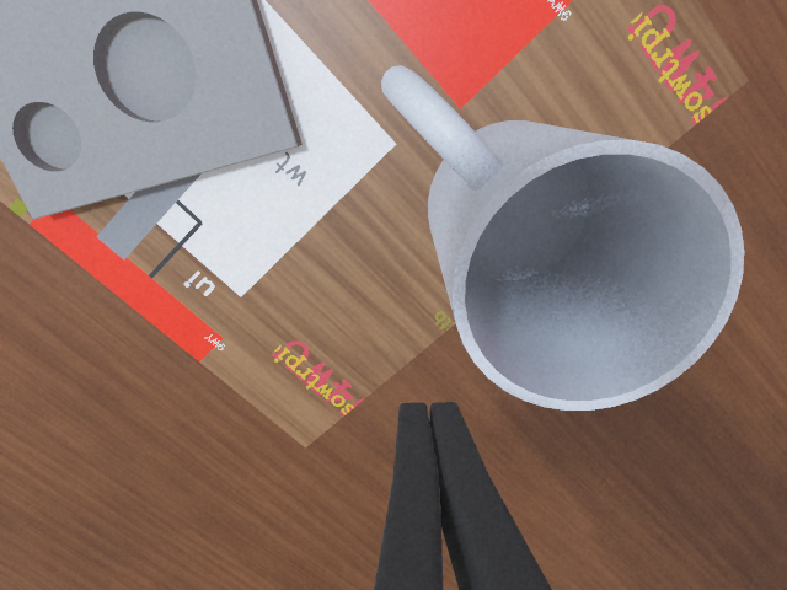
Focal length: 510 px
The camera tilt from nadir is 21°.
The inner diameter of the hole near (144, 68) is 0.04 metres.
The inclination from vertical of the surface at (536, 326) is 0°.
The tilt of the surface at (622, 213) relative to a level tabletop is 90°.
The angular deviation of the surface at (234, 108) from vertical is 90°.
